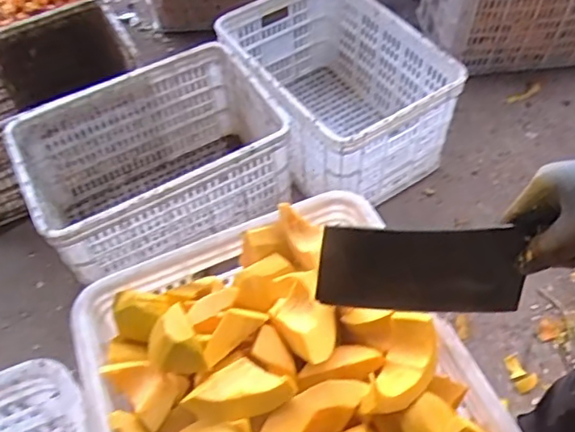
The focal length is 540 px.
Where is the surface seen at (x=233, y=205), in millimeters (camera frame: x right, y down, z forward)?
(-116, -21, 1178)

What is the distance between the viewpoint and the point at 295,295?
56.5 cm

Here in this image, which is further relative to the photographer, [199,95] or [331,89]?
[331,89]

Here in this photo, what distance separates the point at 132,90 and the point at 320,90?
1.741 feet

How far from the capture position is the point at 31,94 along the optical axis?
1649mm

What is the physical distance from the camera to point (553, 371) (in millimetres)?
1038

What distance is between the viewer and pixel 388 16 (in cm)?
129.5

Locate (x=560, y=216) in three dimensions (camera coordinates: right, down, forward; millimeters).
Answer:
(198, 0, 395)

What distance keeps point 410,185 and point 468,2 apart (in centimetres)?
50.6

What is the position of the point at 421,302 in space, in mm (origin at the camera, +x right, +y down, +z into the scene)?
(111, 72, 448)

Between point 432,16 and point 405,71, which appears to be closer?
point 405,71

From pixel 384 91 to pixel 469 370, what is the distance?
1.015 metres

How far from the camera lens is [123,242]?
43.16 inches

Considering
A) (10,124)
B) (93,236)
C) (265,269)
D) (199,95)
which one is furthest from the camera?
(199,95)

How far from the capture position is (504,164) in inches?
52.81

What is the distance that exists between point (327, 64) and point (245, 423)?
127.5cm

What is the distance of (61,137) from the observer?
4.268ft

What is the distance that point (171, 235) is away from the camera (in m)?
1.153

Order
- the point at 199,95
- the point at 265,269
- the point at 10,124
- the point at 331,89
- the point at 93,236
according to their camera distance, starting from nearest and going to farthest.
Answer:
the point at 265,269, the point at 93,236, the point at 10,124, the point at 199,95, the point at 331,89

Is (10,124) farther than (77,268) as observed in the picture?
Yes

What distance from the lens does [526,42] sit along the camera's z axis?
1475 mm

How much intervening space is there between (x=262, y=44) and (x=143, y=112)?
1.221ft

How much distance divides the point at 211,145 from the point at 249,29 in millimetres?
314
